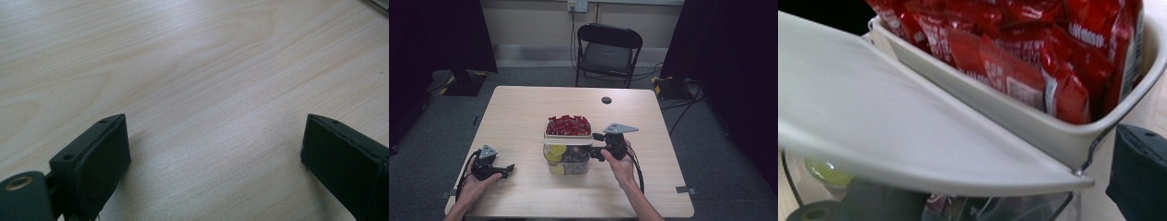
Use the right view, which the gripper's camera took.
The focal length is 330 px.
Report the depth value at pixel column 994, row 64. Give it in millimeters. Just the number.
119
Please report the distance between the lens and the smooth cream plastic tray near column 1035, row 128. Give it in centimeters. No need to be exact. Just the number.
11
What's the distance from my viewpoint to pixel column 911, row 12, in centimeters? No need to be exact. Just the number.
16
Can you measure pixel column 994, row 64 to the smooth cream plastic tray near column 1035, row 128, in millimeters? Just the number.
28
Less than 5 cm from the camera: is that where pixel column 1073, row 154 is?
No.
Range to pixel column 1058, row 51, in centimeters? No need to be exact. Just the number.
11
